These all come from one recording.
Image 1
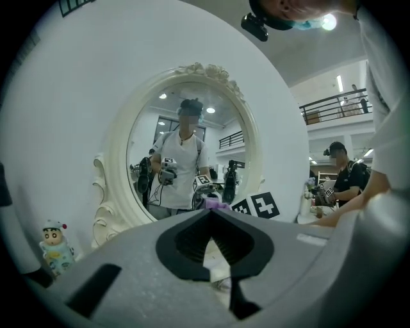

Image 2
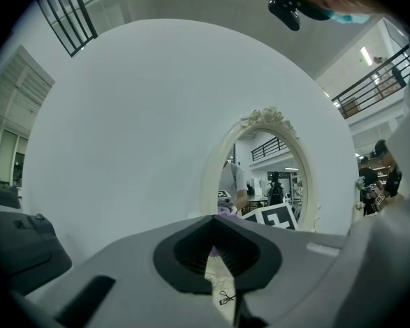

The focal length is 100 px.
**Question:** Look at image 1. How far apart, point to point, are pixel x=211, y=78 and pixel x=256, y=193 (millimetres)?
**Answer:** 419 mm

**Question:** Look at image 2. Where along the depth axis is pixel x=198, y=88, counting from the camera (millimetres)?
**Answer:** 372 mm

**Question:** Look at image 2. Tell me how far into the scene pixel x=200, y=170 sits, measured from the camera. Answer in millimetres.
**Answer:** 320 mm

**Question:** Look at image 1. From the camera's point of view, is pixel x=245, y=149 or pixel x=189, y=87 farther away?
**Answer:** pixel x=245, y=149

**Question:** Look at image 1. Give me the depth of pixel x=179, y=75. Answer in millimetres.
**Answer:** 256 mm

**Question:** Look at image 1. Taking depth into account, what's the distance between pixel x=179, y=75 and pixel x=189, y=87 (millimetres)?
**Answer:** 69 mm

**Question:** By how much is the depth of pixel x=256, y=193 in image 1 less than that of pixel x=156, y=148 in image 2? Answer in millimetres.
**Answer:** 135 mm

